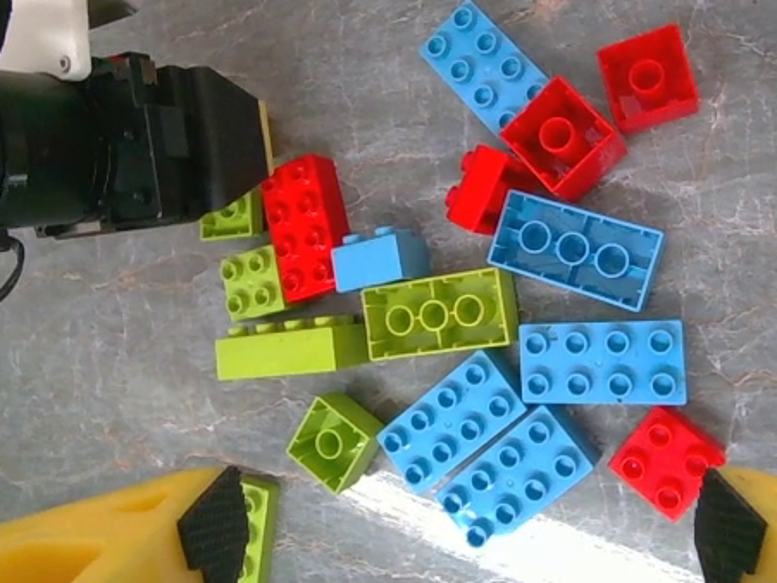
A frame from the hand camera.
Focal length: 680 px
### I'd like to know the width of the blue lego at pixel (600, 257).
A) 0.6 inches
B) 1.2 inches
B)

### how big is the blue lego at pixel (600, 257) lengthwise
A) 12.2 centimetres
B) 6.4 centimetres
B)

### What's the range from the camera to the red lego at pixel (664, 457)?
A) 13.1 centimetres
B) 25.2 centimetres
B)

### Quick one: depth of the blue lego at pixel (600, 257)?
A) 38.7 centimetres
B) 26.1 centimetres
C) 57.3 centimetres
B)

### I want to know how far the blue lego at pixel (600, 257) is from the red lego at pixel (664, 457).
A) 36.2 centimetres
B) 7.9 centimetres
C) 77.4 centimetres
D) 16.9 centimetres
B)

